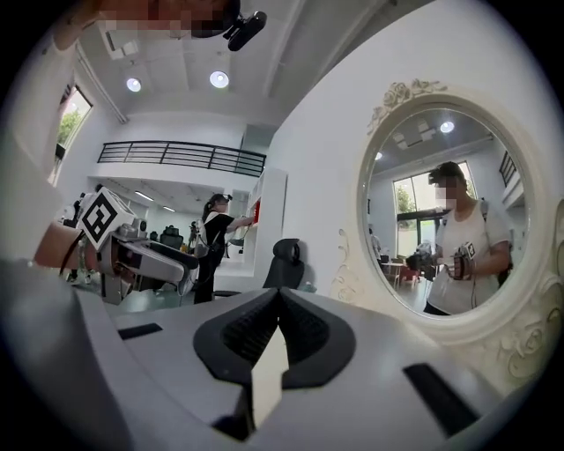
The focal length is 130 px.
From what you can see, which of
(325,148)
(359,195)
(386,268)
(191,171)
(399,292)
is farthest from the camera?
(191,171)

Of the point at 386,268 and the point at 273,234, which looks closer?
the point at 386,268

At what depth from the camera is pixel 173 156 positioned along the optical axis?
3.009 meters

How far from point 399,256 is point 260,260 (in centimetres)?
112.9

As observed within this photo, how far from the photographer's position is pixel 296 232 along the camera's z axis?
3.467 ft

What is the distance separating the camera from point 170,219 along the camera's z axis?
195.05 inches

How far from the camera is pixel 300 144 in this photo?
1251 millimetres

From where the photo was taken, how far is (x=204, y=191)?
3690mm

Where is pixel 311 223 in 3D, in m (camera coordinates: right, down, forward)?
(0.186, 0.005, 0.853)

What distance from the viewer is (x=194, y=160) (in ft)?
10.445

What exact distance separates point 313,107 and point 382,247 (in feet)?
4.474

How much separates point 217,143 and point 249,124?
141.8cm

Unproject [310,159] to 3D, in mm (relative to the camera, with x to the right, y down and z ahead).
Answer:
(216, -489, 968)

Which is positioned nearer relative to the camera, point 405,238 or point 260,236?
point 405,238

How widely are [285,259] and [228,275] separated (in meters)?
0.605

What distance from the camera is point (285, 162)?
5.495ft

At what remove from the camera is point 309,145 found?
100.8cm
